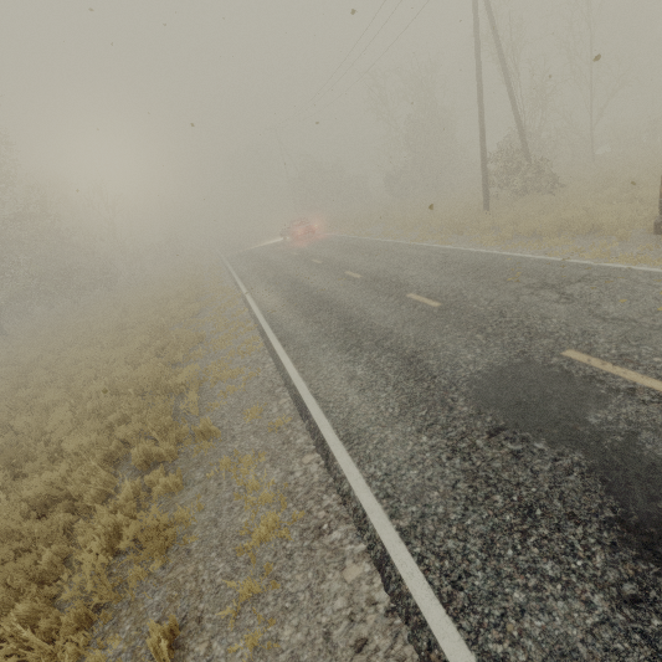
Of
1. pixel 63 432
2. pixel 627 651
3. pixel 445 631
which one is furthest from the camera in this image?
pixel 63 432

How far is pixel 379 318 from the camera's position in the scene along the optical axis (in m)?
9.49

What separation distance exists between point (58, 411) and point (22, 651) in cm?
704

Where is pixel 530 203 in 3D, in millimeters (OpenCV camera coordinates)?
(8524, -5470, 16116)

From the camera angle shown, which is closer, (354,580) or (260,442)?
(354,580)

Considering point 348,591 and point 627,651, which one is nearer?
point 627,651

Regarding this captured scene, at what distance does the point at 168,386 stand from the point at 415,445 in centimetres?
694

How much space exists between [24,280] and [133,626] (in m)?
25.5

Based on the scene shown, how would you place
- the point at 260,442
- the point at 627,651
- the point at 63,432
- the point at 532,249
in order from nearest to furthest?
the point at 627,651 < the point at 260,442 < the point at 63,432 < the point at 532,249

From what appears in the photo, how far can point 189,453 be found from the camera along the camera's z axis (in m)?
7.17

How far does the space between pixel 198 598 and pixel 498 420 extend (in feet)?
12.9

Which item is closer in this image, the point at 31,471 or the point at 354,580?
the point at 354,580

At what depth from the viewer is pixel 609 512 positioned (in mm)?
3503

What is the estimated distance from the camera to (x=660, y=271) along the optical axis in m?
7.45

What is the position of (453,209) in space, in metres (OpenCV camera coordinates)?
(6.50, -6.45, 20.18)

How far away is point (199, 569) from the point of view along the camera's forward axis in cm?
482

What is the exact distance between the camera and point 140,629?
4.38 meters

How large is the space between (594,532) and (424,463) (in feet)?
5.99

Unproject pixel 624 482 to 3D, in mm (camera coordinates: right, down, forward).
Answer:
(2760, 1413, 3684)

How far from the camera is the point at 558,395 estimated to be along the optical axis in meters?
5.02

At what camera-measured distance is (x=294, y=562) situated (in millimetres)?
4465

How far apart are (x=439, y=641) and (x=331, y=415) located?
3.58m

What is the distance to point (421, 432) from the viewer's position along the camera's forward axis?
17.5 feet
